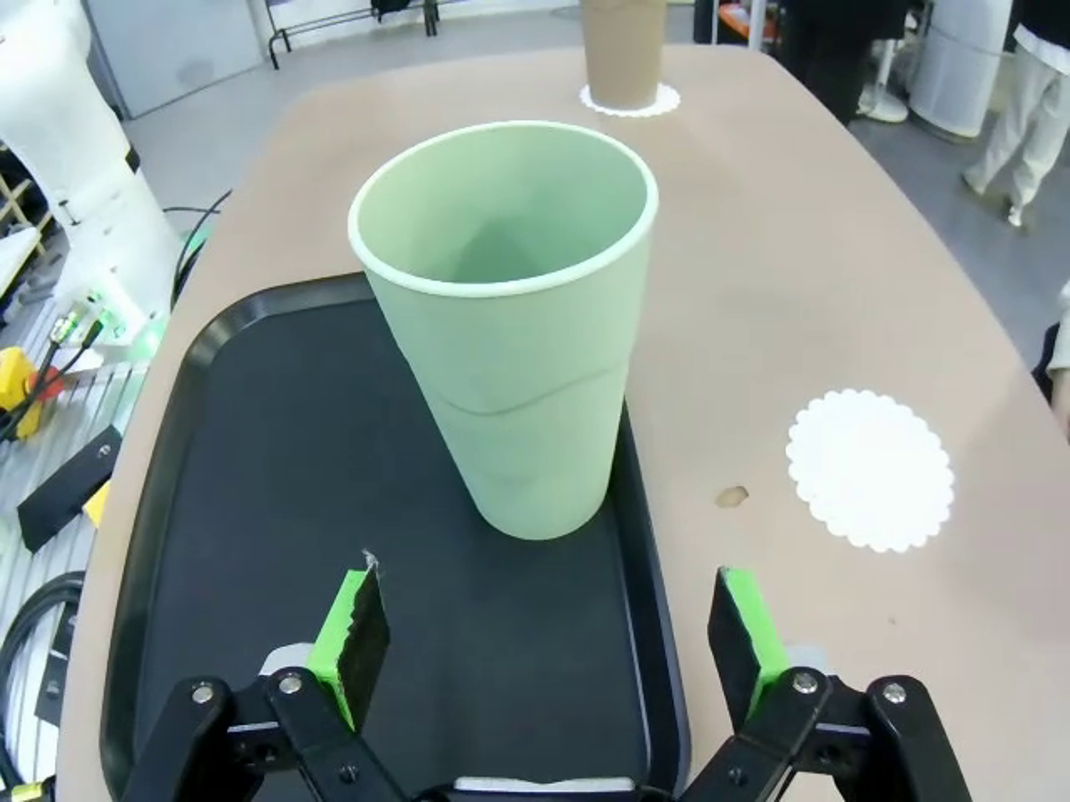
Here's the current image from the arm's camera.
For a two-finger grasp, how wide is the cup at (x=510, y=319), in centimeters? 7.4 cm.
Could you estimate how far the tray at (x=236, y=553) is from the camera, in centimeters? 27.2 cm.
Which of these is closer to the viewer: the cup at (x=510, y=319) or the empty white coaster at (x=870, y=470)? The cup.
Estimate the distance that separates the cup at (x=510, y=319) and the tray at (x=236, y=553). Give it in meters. 0.216 m.
